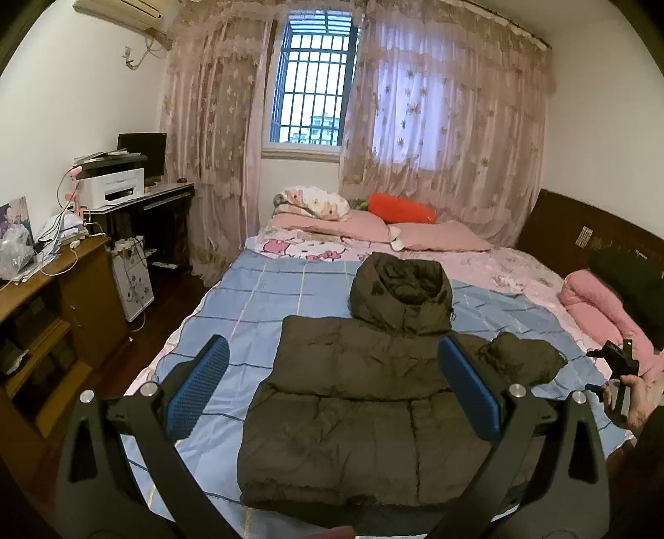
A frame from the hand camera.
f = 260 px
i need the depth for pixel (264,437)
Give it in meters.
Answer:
0.30
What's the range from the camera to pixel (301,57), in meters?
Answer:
1.48
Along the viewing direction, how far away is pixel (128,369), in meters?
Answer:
0.87
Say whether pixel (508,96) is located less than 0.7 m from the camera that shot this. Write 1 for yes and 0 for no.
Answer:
0
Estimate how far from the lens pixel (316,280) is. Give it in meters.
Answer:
0.92
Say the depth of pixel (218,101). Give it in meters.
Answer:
1.36
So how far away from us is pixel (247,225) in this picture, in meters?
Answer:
1.75
